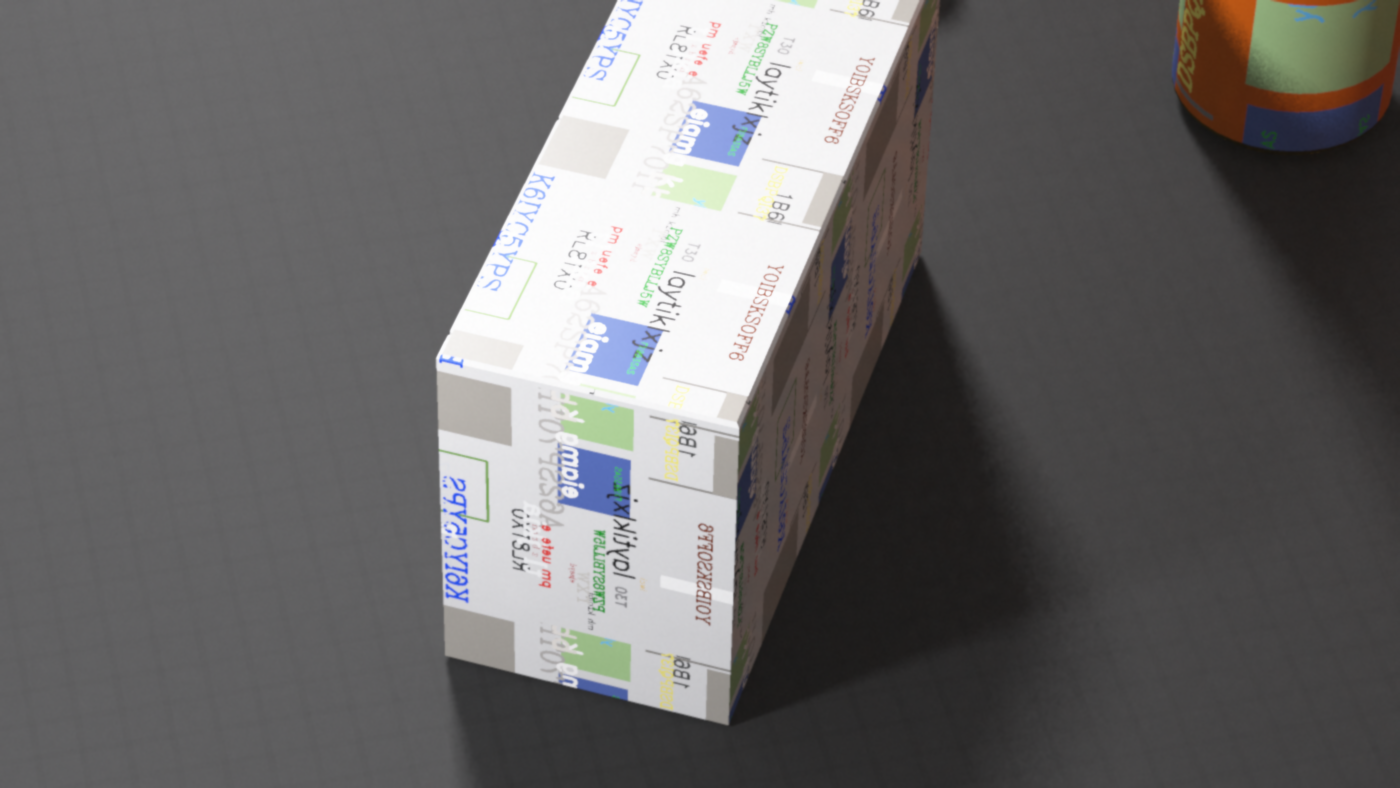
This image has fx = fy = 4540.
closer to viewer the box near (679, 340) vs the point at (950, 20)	The box near (679, 340).
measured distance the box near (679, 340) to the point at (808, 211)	5 cm.
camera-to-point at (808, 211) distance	93 cm.
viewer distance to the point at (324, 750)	95 cm.
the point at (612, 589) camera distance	93 cm.
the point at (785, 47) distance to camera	97 cm.
